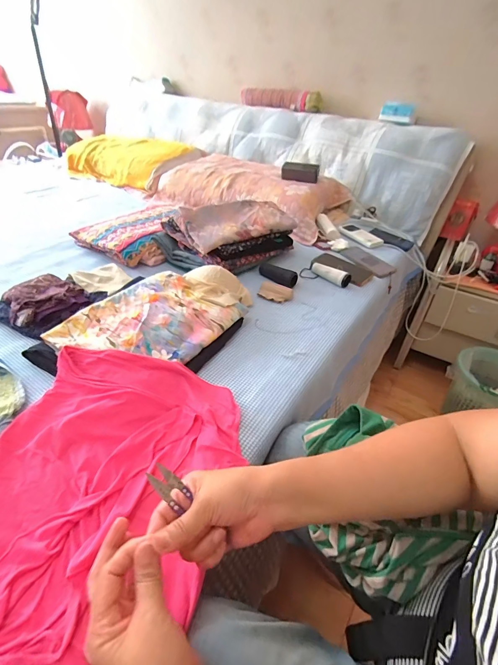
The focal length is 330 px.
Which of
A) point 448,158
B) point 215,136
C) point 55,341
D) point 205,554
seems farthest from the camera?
point 215,136

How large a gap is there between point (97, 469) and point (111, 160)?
1323 mm

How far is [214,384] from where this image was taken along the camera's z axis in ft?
1.82

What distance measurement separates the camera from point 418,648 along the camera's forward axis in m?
0.30

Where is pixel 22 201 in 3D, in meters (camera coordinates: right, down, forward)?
(-0.824, -0.476, 1.182)

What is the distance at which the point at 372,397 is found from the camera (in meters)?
1.20

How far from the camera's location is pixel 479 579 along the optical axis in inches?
9.14

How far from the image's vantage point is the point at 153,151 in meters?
1.30

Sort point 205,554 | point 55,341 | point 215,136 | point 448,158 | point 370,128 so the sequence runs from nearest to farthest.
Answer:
point 205,554 → point 55,341 → point 448,158 → point 370,128 → point 215,136

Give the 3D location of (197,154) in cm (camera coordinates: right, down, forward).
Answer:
(-22.4, -77.0, 140.7)

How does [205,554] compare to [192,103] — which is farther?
[192,103]

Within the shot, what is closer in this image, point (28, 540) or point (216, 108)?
point (28, 540)

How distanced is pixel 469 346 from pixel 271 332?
34.74 inches

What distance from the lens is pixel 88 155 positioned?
141.2 centimetres

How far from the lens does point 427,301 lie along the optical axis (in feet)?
3.77

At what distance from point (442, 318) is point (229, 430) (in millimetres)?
1002

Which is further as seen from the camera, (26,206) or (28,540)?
(26,206)

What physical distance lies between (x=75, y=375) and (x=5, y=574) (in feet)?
0.81

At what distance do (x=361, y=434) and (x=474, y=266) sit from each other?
41.68 inches

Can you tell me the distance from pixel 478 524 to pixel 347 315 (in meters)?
0.49

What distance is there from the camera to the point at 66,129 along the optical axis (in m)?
2.00

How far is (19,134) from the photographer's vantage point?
2129 millimetres

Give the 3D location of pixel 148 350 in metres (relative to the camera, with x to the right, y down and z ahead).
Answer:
(-0.169, 0.030, 0.546)
